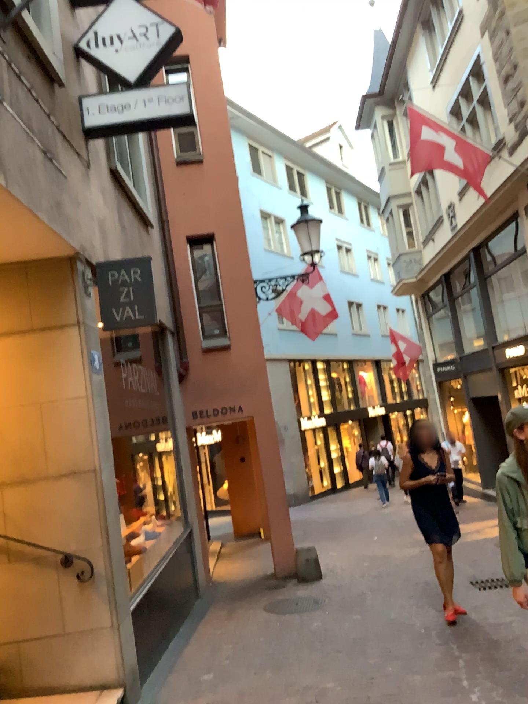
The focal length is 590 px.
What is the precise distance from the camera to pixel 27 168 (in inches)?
127

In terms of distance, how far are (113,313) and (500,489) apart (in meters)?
2.77

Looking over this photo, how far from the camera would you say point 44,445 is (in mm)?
3965

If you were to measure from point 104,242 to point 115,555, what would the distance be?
2245mm

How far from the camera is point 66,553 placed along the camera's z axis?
12.7ft

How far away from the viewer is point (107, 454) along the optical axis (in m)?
4.08

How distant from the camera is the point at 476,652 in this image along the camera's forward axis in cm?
408

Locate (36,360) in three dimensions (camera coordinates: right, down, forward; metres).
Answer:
(-1.55, 0.11, 4.02)

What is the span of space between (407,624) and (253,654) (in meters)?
1.26

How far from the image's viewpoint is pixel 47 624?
149 inches

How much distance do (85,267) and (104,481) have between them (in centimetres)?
150

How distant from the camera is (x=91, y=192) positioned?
4.44 metres

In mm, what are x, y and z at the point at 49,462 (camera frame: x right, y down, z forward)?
(-1430, 789, 3953)

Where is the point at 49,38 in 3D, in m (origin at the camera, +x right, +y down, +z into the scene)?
(-1.43, -2.05, 3.95)

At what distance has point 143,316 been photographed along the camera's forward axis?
4207 mm

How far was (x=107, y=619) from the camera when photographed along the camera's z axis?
3820 millimetres
